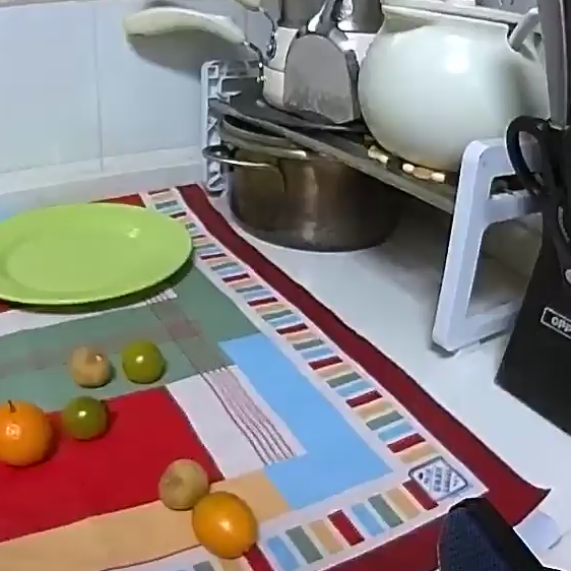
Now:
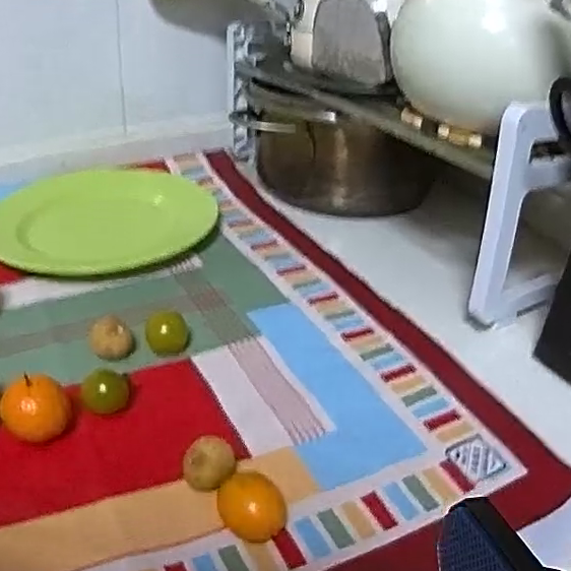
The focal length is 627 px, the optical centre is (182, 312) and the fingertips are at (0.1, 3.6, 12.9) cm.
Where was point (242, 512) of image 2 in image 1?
[215, 530]
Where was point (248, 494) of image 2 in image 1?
[221, 513]
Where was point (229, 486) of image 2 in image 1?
[203, 505]
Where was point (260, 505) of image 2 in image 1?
[233, 523]
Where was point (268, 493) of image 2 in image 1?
[241, 512]
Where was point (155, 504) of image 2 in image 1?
[134, 523]
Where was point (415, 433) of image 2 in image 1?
[380, 455]
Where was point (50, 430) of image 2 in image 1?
[33, 454]
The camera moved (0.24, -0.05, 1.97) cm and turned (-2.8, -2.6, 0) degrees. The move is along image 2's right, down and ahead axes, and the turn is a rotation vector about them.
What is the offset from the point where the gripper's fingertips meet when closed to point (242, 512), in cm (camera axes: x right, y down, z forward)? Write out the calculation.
Same point in image 1: (215, 530)
Lens distortion: too large to triangulate
Depth ≈ 28.1 cm
Right of the camera ≈ 2.8 cm
Down from the camera ≈ 9.3 cm
From the fingertips = (right, down, depth) - fingertips = (2.8, 9.3, 28.1) - (0.1, 3.6, 12.9) = (2.7, 5.7, 15.2) cm
Between the fingers? no
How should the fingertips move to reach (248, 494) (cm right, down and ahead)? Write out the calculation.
Same point in image 1: (221, 513)
Lens distortion: too large to triangulate
Depth ≈ 28.3 cm
Right of the camera ≈ 3.1 cm
Down from the camera ≈ 8.5 cm
From the fingertips = (right, down, depth) - fingertips = (3.1, 8.5, 28.3) - (0.1, 3.6, 12.9) = (3.0, 4.9, 15.4) cm
Between the fingers? no
